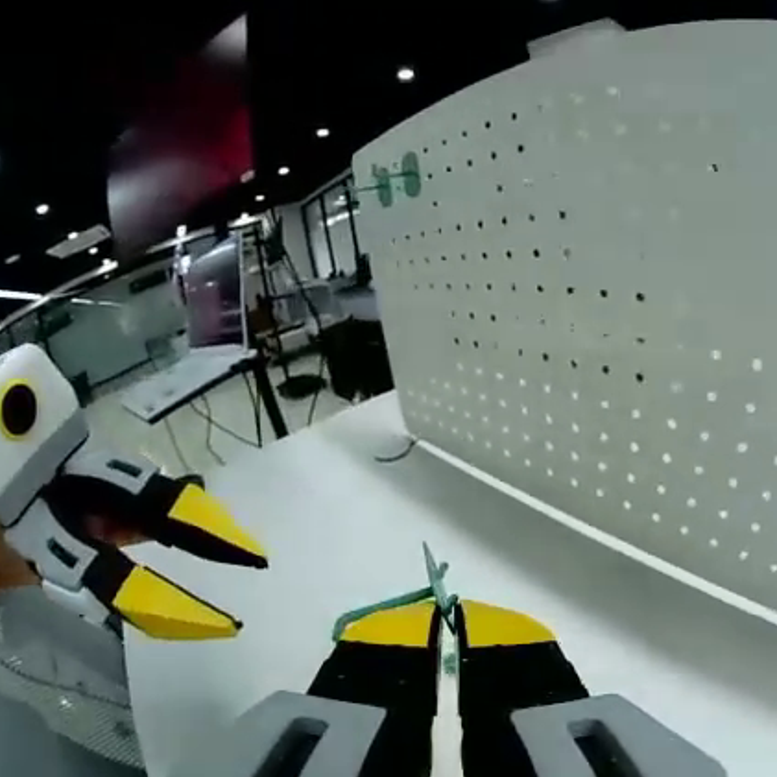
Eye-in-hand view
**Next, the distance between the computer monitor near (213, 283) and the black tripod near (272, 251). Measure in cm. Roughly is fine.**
241

